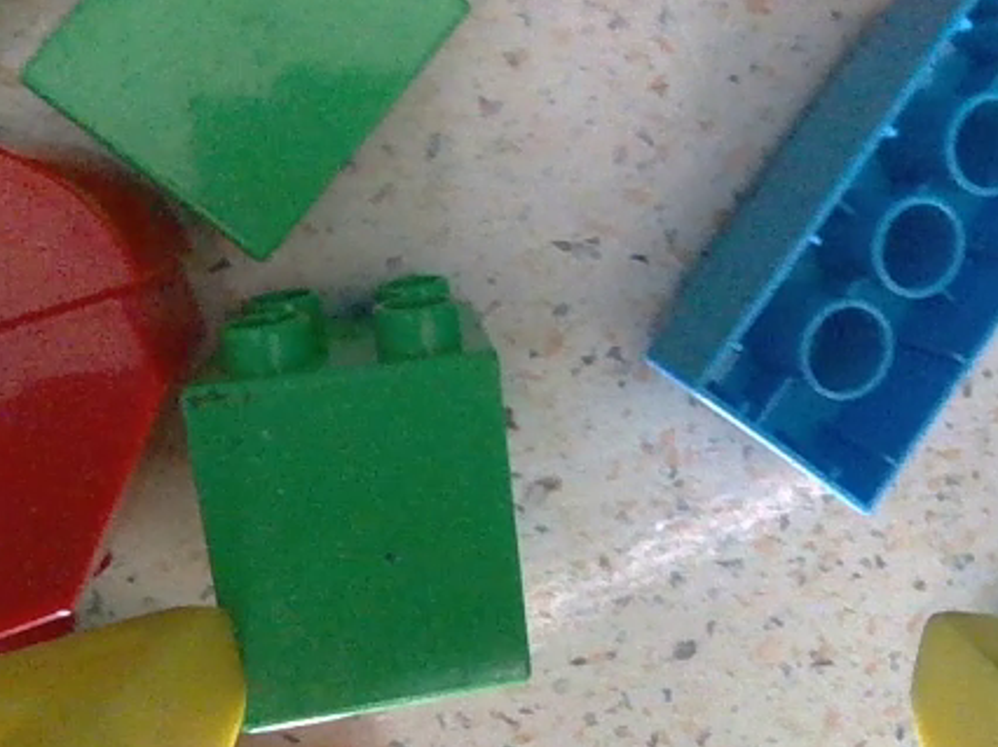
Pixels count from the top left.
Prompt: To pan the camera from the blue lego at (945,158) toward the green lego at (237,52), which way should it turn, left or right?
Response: left

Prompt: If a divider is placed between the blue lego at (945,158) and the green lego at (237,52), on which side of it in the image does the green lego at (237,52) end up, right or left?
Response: left

